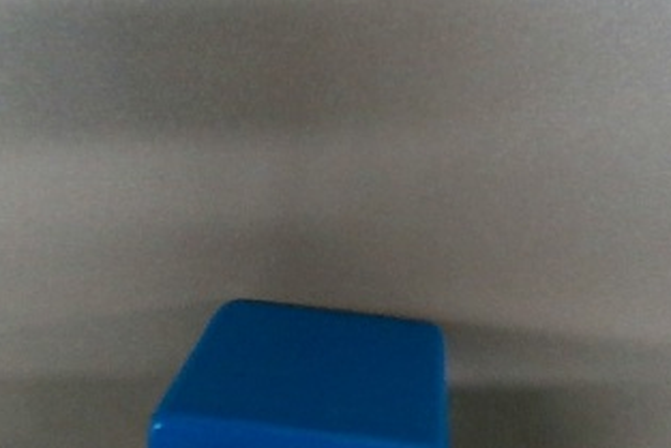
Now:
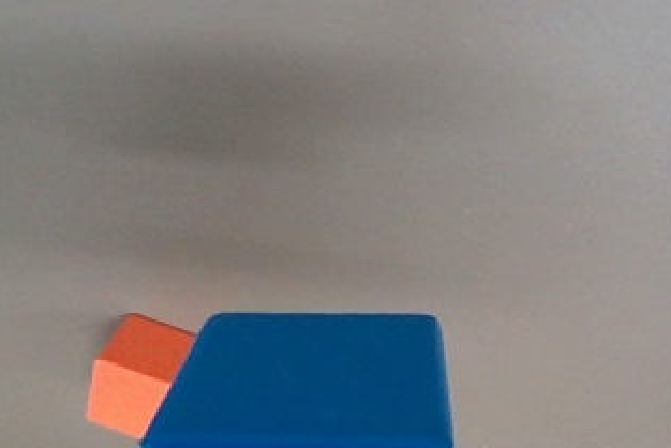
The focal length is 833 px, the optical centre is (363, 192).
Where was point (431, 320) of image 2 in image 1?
moved
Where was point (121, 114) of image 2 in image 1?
out of view
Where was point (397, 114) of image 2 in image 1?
out of view
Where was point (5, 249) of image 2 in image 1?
out of view
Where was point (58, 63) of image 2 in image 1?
out of view
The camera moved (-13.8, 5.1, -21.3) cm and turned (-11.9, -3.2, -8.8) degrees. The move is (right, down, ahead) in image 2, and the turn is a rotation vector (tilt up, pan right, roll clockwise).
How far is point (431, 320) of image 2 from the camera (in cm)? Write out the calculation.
Match in image 1: it moved, so can't triangulate
Depth ≈ 17.2 cm
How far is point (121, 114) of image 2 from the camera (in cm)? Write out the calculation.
Match in image 1: out of view, so can't triangulate
Depth ≈ 45.8 cm
